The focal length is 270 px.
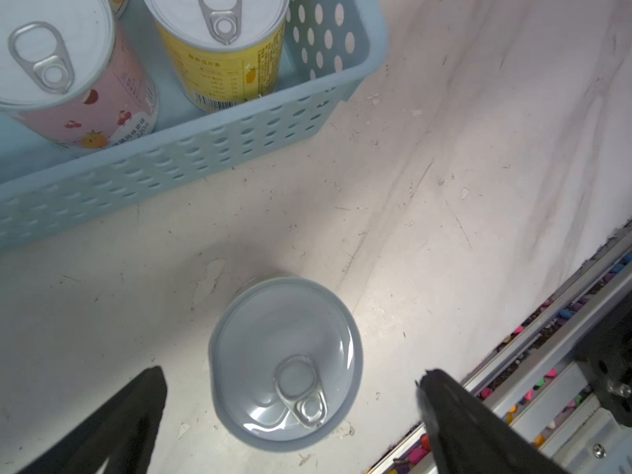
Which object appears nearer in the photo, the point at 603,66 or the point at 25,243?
the point at 25,243

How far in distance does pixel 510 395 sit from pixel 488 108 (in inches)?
8.88

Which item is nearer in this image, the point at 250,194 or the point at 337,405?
the point at 337,405

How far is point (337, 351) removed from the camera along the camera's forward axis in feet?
0.441

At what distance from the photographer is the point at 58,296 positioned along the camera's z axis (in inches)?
6.17

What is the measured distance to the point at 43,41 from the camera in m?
0.111

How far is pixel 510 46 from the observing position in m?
0.252

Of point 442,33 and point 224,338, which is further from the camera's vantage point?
point 442,33

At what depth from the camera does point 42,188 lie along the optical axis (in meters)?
0.092

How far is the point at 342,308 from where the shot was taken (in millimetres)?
135

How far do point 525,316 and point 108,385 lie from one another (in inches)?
12.36

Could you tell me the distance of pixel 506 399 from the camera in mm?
229

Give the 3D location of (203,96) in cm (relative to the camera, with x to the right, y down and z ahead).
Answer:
(-7.3, -8.4, 16.5)

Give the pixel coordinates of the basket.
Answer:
(169, 164)

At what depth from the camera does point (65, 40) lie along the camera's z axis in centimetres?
11.3

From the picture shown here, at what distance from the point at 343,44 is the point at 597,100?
0.926 ft

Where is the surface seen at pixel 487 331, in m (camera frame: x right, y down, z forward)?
(0.136, 0.071, 0.225)

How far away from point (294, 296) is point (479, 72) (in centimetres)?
24.9
